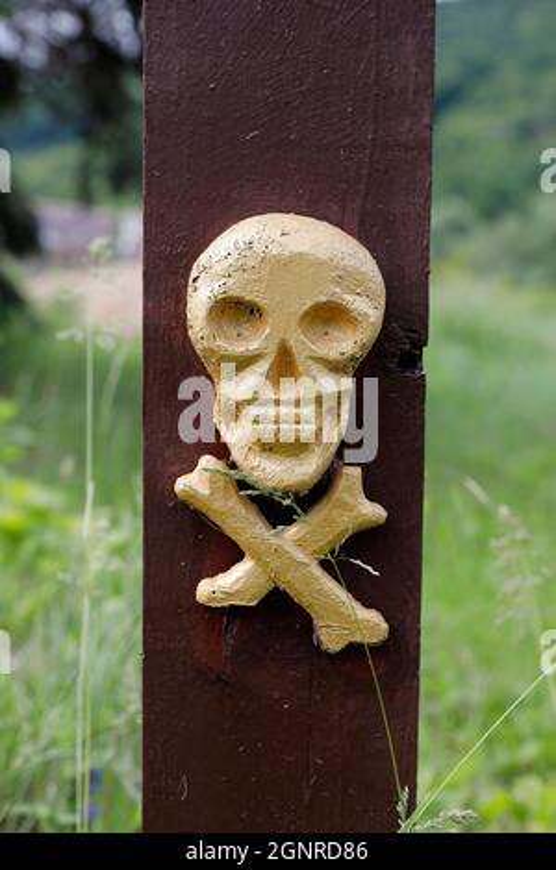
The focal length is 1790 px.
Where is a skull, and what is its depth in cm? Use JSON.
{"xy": [284, 339], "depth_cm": 85.9}
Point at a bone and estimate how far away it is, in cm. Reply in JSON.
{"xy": [280, 559], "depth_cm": 87.8}
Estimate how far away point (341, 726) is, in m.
0.92
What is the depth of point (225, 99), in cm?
88.7
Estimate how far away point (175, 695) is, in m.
0.92
